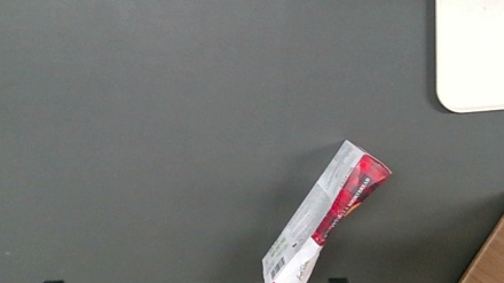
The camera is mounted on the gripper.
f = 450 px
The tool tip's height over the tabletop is 0.46 m.
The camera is 0.61 m above the tabletop.
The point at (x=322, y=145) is 0.00 m above the tabletop.
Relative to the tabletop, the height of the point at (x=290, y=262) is 0.10 m.
